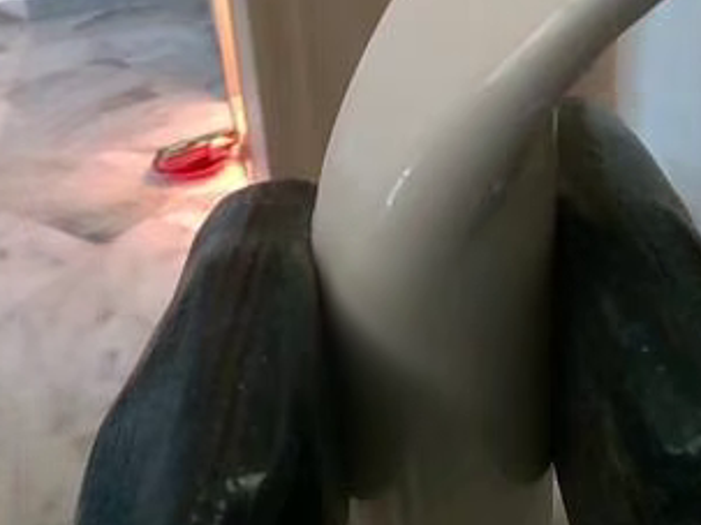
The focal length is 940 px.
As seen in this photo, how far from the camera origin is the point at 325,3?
3.332 ft

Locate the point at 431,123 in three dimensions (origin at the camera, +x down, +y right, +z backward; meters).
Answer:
(-0.010, 0.005, -0.063)

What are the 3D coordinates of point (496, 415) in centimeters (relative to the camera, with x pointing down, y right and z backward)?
(1.2, 1.2, -7.6)

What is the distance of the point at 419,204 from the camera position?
64mm

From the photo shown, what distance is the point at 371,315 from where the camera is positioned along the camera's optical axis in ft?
0.229

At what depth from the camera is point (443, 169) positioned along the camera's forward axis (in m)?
0.063

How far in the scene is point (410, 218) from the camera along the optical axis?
6.5cm

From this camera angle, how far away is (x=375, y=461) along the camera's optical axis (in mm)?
80

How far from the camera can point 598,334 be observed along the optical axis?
6.7cm

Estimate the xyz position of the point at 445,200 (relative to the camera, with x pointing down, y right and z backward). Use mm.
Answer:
(-4, 6, -63)

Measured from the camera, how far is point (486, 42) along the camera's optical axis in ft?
0.204

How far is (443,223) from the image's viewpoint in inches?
2.52
